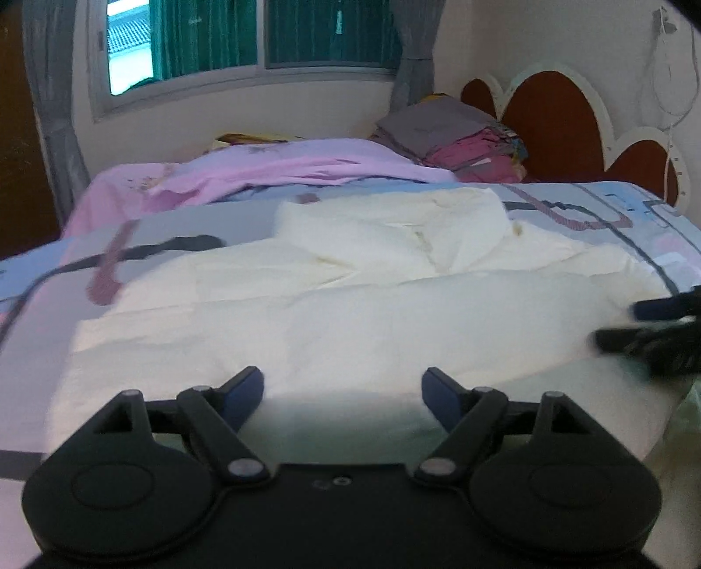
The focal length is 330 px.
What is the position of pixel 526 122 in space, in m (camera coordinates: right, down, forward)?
(0.867, -0.835, 1.237)

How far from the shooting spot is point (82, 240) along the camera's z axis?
0.312 m

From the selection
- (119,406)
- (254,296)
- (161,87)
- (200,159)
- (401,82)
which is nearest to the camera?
(119,406)

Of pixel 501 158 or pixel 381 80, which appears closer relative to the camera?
pixel 501 158

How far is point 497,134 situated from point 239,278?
1.384 meters

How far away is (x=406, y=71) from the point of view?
57.31 inches

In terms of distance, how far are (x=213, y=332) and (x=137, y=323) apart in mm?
57

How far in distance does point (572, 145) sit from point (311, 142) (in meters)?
1.161

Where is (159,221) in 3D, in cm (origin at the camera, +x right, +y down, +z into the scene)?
(-22.6, -9.0, 34.2)

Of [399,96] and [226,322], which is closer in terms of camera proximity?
[226,322]

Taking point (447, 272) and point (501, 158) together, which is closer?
point (447, 272)

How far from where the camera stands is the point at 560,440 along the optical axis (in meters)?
0.060

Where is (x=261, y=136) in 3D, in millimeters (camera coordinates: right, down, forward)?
(-393, -736, 1345)

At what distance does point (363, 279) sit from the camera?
22.9cm

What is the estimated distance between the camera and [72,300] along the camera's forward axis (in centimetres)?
22.5

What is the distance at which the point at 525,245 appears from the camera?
0.267 meters

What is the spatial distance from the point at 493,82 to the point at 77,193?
2202mm

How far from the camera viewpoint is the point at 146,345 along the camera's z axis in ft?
0.565

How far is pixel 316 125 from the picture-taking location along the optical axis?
5.115 ft

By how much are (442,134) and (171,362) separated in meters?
1.388

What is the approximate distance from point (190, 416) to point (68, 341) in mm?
209

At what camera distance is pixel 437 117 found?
51.65 inches

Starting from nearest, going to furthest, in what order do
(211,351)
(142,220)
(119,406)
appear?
(119,406), (211,351), (142,220)
